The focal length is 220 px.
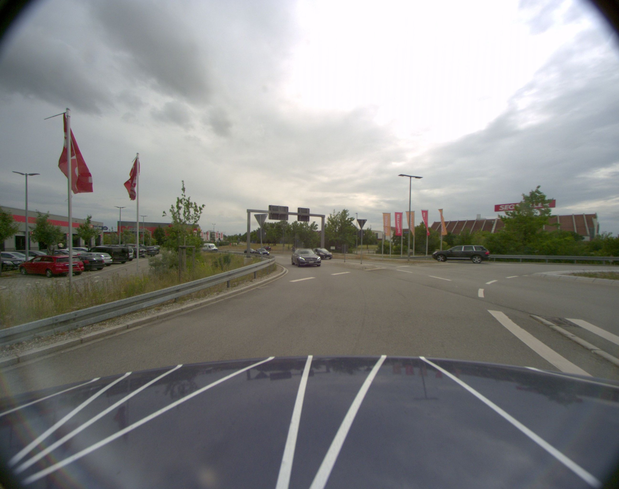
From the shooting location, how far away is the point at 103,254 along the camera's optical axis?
73.8 feet

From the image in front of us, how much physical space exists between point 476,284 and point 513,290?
1412 mm

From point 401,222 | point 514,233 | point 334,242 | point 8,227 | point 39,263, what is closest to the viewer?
point 8,227

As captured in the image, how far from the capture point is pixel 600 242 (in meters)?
30.3

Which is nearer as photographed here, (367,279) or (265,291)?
(265,291)

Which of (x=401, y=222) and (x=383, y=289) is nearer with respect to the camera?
(x=383, y=289)

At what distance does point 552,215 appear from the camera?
91.4 feet

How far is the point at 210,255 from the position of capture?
55732 mm

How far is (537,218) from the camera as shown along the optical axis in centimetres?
2713

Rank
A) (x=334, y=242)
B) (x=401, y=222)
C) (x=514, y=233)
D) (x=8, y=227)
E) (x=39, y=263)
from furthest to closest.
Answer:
(x=334, y=242)
(x=401, y=222)
(x=514, y=233)
(x=39, y=263)
(x=8, y=227)

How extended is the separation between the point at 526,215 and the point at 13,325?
4234 cm

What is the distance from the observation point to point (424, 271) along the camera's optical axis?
1380 cm

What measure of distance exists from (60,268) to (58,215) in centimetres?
4150

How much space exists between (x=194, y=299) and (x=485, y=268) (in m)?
18.9

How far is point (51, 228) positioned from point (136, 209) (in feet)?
54.5

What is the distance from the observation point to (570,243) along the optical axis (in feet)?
91.7

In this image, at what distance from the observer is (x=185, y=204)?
33.4ft

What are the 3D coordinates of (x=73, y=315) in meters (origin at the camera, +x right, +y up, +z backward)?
(-5.67, -1.63, -5.20)

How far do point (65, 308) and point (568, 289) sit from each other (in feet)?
52.4

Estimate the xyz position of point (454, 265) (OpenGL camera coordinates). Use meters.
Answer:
(12.03, -1.54, -18.21)

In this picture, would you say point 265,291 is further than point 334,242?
No

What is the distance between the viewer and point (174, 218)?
9.94 m

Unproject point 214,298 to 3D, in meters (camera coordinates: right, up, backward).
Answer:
(-2.89, -1.54, -6.54)
